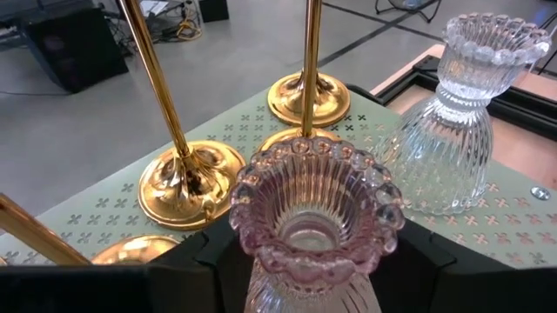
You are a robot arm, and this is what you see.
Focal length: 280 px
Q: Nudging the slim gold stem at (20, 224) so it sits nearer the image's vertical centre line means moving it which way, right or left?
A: Right.
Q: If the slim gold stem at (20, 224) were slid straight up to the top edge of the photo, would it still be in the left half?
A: Yes.
